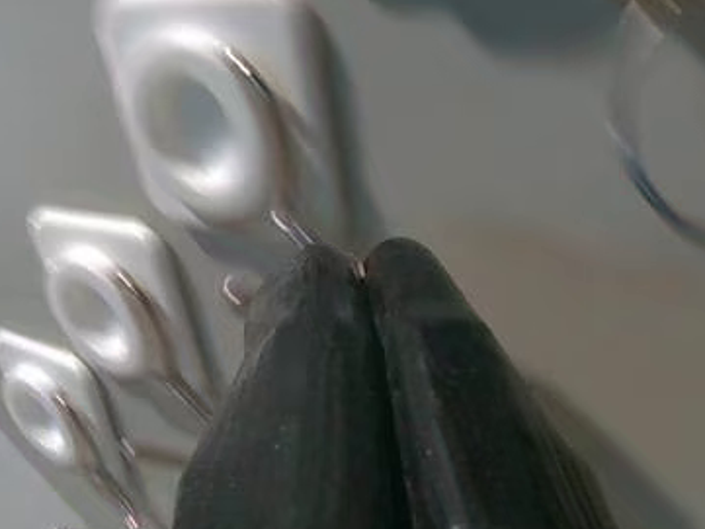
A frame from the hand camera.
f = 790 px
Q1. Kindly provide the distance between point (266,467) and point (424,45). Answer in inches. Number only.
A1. 2.3

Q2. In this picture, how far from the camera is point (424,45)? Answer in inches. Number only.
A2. 3.9

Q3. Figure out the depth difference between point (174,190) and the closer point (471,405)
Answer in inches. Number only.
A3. 2.4

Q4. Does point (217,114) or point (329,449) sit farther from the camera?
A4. point (217,114)

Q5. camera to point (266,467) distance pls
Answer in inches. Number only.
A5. 2.4

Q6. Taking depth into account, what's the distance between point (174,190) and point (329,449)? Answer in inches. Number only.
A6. 3.0

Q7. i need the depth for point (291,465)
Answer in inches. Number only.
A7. 2.4

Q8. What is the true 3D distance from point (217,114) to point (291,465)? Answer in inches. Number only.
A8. 2.7

